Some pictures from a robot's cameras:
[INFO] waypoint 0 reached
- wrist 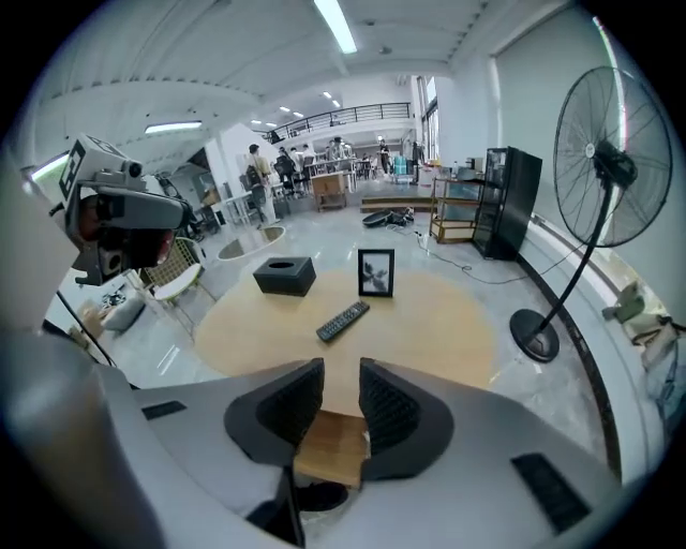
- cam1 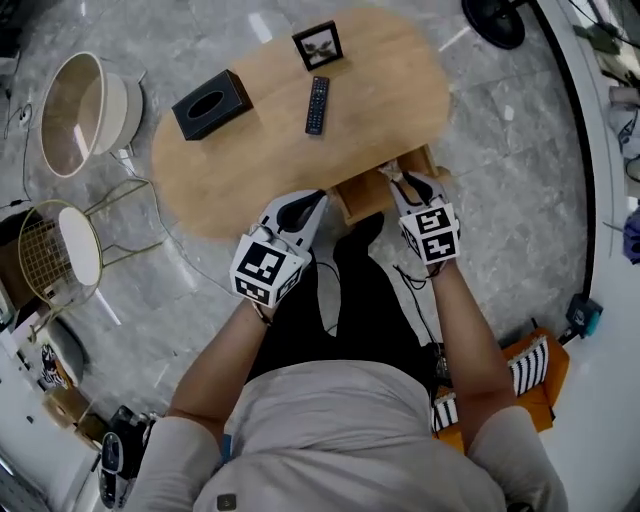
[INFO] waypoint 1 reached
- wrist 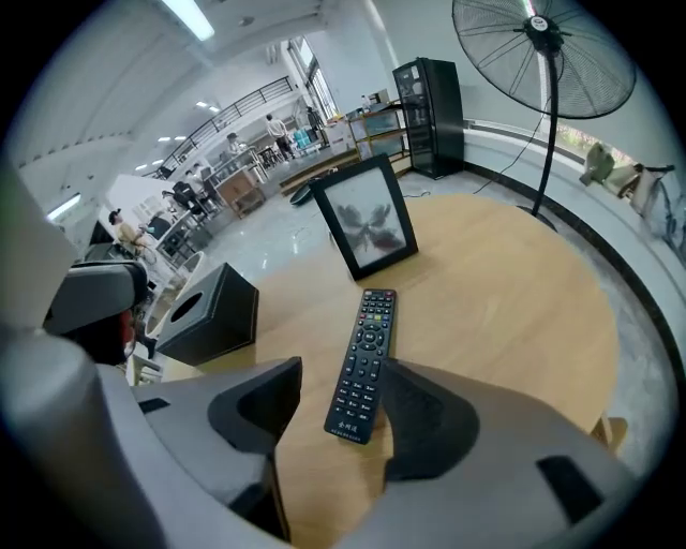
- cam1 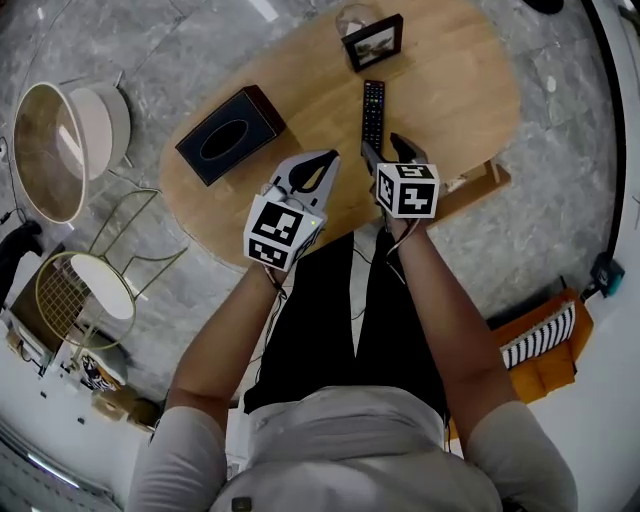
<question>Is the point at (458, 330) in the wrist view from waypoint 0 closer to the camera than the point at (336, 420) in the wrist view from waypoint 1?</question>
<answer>No.</answer>
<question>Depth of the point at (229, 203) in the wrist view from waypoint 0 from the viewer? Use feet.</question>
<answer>12.1 feet.</answer>
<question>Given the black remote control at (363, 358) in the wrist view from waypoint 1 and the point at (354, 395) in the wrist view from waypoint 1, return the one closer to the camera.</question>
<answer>The point at (354, 395) in the wrist view from waypoint 1.</answer>
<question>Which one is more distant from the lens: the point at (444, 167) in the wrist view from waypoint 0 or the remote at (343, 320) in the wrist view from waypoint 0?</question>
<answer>The point at (444, 167) in the wrist view from waypoint 0.</answer>
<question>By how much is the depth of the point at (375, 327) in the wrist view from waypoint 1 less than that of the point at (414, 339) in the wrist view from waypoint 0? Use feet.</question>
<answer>0.6 feet.</answer>
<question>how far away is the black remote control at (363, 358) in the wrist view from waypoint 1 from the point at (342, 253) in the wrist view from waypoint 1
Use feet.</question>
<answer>0.5 feet.</answer>
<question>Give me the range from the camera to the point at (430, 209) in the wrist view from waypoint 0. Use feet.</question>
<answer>8.6 feet.</answer>
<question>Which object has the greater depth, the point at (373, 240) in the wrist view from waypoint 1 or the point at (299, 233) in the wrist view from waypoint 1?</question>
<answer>The point at (299, 233) in the wrist view from waypoint 1.</answer>
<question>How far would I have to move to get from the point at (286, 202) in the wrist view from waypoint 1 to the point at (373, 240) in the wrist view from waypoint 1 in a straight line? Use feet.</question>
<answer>8.0 feet.</answer>
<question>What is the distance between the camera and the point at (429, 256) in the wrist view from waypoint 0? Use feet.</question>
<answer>4.9 feet.</answer>
